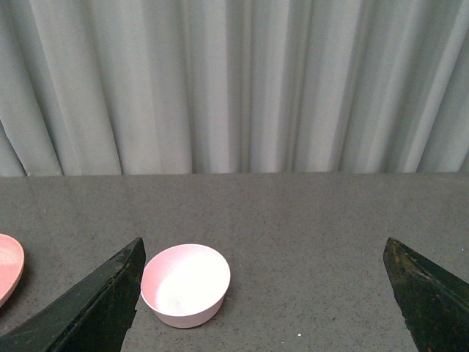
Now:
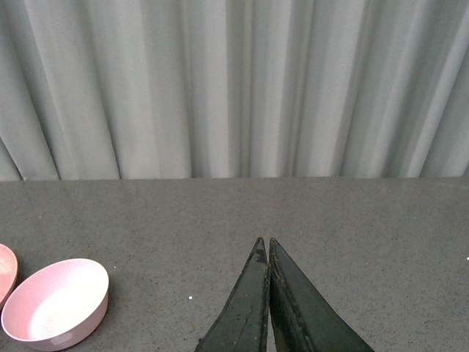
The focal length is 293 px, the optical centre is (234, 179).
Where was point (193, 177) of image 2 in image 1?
[193, 172]
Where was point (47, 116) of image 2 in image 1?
[50, 113]
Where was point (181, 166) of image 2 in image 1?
[182, 162]
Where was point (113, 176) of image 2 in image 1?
[116, 171]
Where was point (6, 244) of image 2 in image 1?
[12, 236]
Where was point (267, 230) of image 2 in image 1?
[266, 223]
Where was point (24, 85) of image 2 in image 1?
[28, 82]
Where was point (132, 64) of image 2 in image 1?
[134, 61]
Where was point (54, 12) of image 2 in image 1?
[58, 11]
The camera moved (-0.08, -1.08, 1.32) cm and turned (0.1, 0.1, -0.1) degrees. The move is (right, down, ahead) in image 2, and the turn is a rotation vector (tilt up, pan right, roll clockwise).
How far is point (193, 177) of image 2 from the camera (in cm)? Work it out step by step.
Match in image 1: (193, 172)
Lens distortion: small
Corrected for the turn = (193, 172) rotated by (-0.1, -0.1, 0.1) degrees = (192, 172)
Shift in y = 172 - 177 = -5 px, too small to triangulate
Depth by eye ≈ 74.7 cm
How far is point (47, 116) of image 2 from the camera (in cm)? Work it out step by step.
Match in image 1: (50, 113)
Lens distortion: small
Corrected for the turn = (50, 113) rotated by (-0.1, -0.1, 0.1) degrees = (49, 113)
Shift in y = 113 - 116 = -3 px, too small to triangulate
Depth by eye ≈ 62.5 cm
